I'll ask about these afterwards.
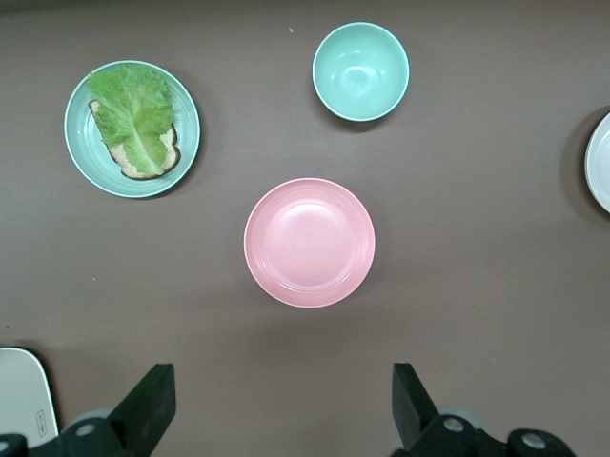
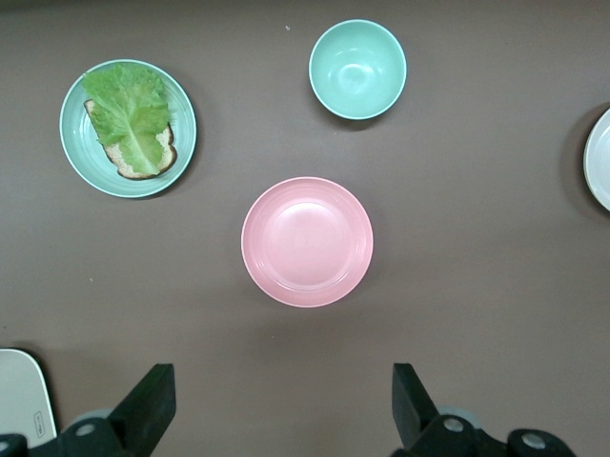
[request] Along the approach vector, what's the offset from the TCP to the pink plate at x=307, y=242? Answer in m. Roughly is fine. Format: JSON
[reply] {"value_m": 0.41}
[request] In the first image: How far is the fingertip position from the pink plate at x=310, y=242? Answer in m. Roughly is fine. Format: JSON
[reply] {"value_m": 0.42}
